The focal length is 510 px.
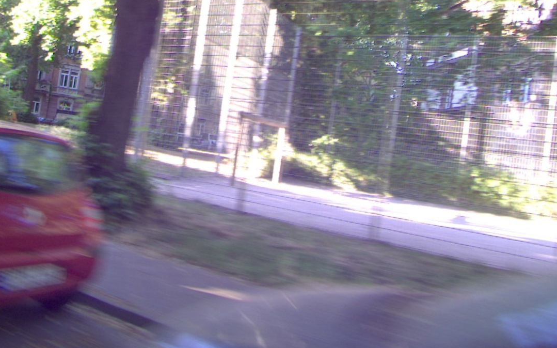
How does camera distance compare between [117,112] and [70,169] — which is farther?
[117,112]

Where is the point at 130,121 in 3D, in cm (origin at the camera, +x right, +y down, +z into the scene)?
(-219, -74, 731)

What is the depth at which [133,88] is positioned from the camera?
7086mm

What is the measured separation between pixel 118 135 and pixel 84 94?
56472 millimetres

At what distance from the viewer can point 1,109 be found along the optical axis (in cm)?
1430

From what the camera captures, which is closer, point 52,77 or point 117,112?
point 117,112

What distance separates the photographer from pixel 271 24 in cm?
948

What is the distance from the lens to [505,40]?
25.9ft

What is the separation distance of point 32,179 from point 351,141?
709 inches

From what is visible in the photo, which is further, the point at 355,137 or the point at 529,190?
the point at 355,137

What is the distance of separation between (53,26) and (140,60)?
84.0 ft

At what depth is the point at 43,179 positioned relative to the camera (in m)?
3.57

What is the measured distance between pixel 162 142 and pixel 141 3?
17244 mm

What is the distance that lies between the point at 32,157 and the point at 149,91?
286 inches

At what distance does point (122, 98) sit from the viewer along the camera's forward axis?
708 cm

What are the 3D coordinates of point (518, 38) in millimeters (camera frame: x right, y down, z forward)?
(3509, -1938, 7842)

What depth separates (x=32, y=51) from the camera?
30.8 m

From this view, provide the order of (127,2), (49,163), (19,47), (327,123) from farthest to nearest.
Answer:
(19,47), (327,123), (127,2), (49,163)

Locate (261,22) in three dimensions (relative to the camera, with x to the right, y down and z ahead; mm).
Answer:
(-314, -2767, 9551)

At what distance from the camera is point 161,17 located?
683 centimetres

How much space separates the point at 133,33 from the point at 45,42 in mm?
27756

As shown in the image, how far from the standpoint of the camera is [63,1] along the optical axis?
79.6 feet

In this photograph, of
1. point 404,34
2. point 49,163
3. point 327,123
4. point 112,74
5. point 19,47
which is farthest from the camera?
point 19,47
